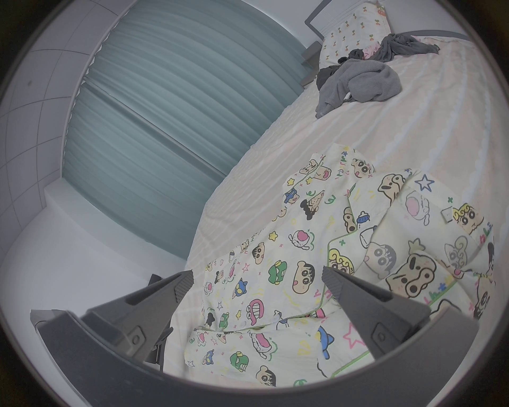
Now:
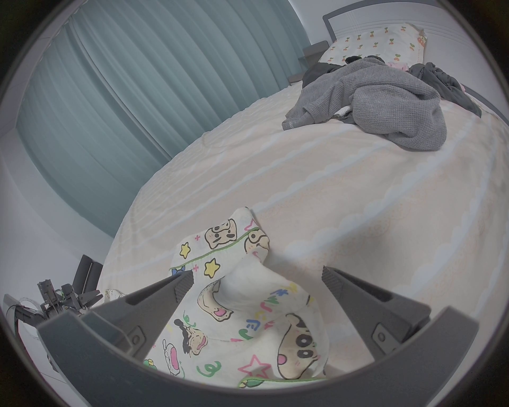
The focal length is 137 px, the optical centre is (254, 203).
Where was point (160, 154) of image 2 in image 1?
[215, 174]
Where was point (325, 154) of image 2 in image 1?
[345, 120]
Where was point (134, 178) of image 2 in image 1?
[195, 199]
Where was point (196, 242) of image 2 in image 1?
[296, 176]
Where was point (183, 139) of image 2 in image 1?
[231, 158]
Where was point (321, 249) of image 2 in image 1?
[355, 148]
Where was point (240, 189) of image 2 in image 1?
[308, 152]
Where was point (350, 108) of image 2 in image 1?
[350, 93]
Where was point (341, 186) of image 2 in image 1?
[356, 128]
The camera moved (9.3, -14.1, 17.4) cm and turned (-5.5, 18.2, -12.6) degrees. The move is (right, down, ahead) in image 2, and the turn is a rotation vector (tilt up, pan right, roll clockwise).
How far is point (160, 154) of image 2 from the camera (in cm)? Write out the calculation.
Match in image 1: (215, 174)
Lens distortion: too large to triangulate
Depth by eye: about 108.0 cm
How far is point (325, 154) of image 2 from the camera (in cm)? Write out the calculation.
Match in image 1: (345, 120)
Lens distortion: too large to triangulate
Depth by eye: about 18.4 cm
